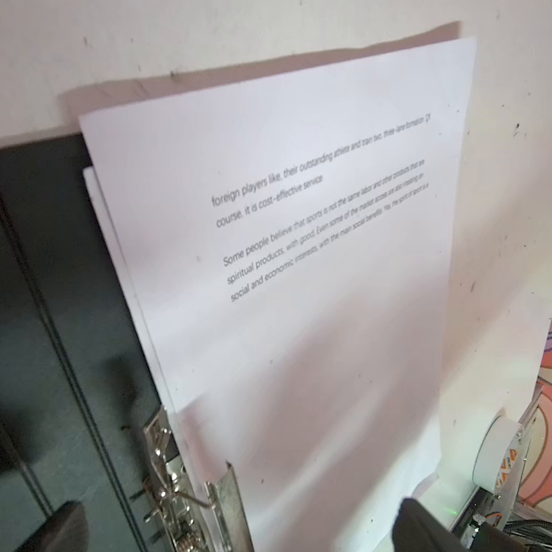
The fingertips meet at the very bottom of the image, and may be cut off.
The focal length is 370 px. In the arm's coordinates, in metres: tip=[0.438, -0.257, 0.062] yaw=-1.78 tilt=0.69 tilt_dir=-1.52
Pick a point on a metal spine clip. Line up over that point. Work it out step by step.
Metal spine clip: at (173, 490)
Where the gripper would land: (148, 442)
Error right in the image ≈ 0.008 m
Error up in the image ≈ -0.022 m
Image right, in the arm's axes = (cos(yaw), sin(yaw)) = (cos(-1.78), sin(-1.78)) = (-0.208, -0.978)
Image up, in the arm's axes = (-sin(yaw), cos(yaw)) = (0.978, -0.208)
Move = error right · image right + error up · image up = 0.008 · (-0.208, -0.978) + (-0.022) · (0.978, -0.208) = (-0.023, -0.003) m
Target = tip + move = (0.438, -0.257) + (-0.023, -0.003) = (0.415, -0.260) m
Distance to move = √((-0.023)² + (-0.003)²) = 0.023 m
Lined up before the move (within 0.02 m)? 0.023 ≥ 0.02, so no
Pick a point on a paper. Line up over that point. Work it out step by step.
Paper: at (276, 196)
Where the gripper would land: (148, 442)
Error right in the image ≈ 0.055 m
Error up in the image ≈ 0.076 m
Image right, in the arm's axes = (cos(yaw), sin(yaw)) = (cos(-1.78), sin(-1.78)) = (-0.208, -0.978)
Image up, in the arm's axes = (-sin(yaw), cos(yaw)) = (0.978, -0.208)
Move = error right · image right + error up · image up = 0.055 · (-0.208, -0.978) + 0.076 · (0.978, -0.208) = (0.063, -0.070) m
Target = tip + move = (0.438, -0.257) + (0.063, -0.070) = (0.501, -0.327) m
Distance to move = √(0.063² + (-0.070)²) = 0.094 m
Lined up before the move (within 0.02 m)? 0.094 ≥ 0.02, so no
